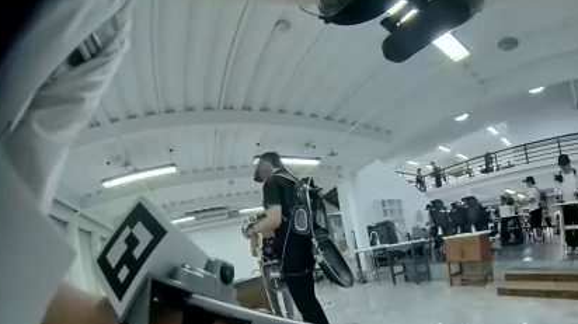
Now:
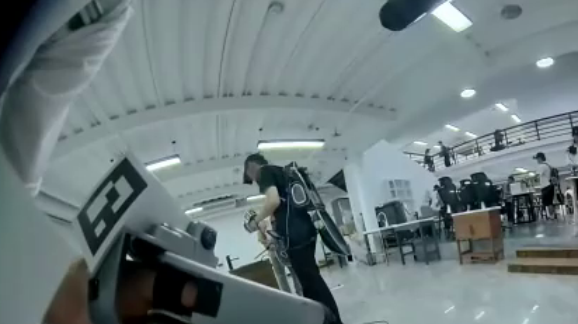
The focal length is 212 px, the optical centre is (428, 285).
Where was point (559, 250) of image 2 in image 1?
[546, 274]
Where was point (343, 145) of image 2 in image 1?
[338, 163]
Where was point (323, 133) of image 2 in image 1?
[319, 152]
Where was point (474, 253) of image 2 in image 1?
[464, 275]
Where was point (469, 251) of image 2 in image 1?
[459, 273]
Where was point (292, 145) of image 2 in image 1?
[288, 161]
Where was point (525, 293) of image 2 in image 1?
[514, 317]
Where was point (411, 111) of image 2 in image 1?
[406, 134]
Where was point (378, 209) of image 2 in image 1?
[370, 228]
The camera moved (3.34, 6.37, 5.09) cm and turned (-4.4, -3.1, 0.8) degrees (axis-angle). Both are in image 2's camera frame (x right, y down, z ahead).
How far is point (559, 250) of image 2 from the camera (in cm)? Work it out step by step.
Same point in image 1: (546, 274)
Lens distortion: too large to triangulate
Estimated depth ≈ 220.0 cm
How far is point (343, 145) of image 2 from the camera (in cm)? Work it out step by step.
Same point in image 1: (338, 163)
Lens distortion: too large to triangulate
Estimated depth ≈ 376.2 cm
